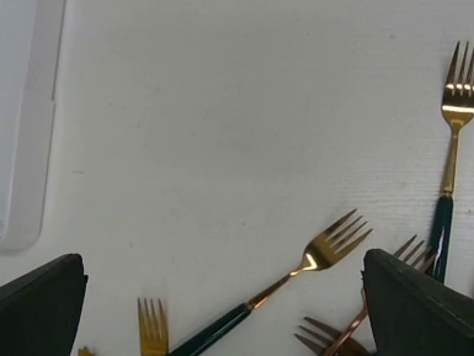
To be level with the gold fork located at (329,248), the gripper must still advance 12 centimeters.
To grasp the gold fork located at (329,248), the jaws have to slide right.
The gap from the gripper tips to the green-handled fork located at (463,85) is around 28 centimeters.
